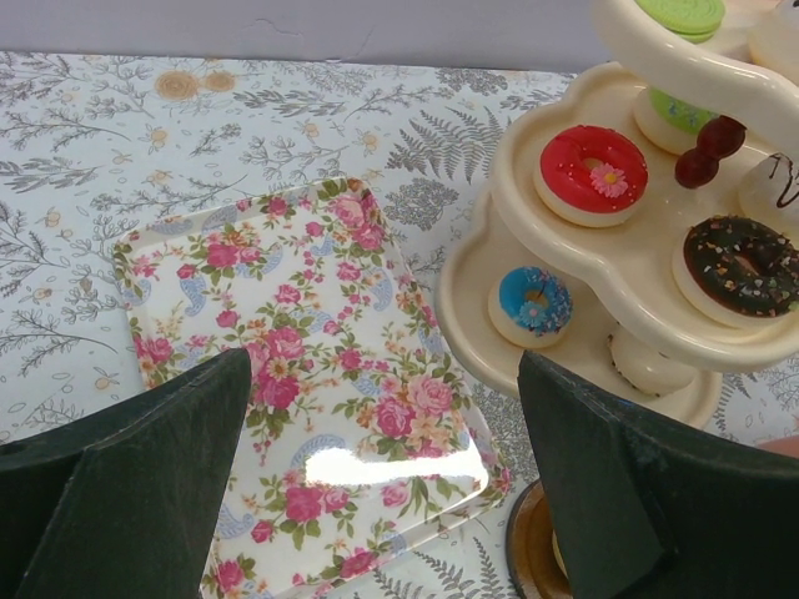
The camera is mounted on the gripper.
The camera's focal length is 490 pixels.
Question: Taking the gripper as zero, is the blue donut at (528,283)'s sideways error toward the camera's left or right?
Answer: Right

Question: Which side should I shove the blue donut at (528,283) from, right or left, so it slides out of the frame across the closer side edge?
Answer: Left

